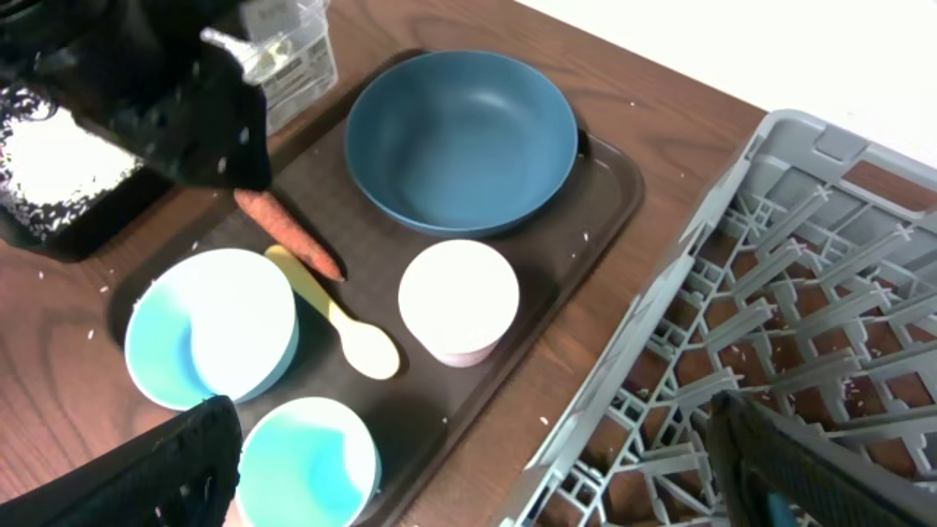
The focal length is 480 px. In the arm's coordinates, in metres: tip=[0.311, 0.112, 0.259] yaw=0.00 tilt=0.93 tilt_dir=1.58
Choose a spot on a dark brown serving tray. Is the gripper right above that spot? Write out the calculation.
Dark brown serving tray: pixel (417, 409)
Where the gripper would land: (472, 496)
Gap right in the image ≈ -0.039 m
Gap up in the image ≈ 0.059 m
Image right, in the arm's axes = (cos(yaw), sin(yaw)) = (cos(0.00), sin(0.00)) = (1.000, 0.000)
Image up, in the arm's axes = (-sin(yaw), cos(yaw)) = (0.000, 1.000)
Move = gap right × image right + gap up × image up = -0.039 × (1.000, 0.000) + 0.059 × (0.000, 1.000) = (-0.039, 0.059) m
Goal = tip + move = (0.311, 0.112) + (-0.039, 0.059) = (0.272, 0.171) m
Distance to move = √((-0.039)² + 0.059²) = 0.071 m
Lined up (within 0.02 m)? 0.071 ≥ 0.02, so no
